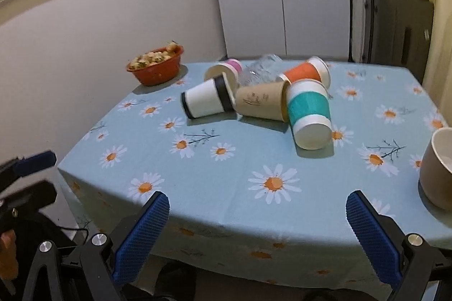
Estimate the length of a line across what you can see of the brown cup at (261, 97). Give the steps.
Physical size ≈ 5.6 cm
Opposite edges: (261, 118), (262, 84)
Size in the image = √((262 - 261)² + (118 - 84)²) = 34 px
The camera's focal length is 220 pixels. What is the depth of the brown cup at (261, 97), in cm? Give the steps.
Distance from the camera = focal length × physical size / size in the image = 220 × 5.6 / 34 = 36.2 cm
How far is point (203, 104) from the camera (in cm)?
38.3
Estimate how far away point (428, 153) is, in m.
0.202
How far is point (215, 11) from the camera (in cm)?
154.8
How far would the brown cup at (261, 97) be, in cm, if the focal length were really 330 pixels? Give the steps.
Distance from the camera = focal length × physical size / size in the image = 330 × 5.6 / 34 = 54.4 cm
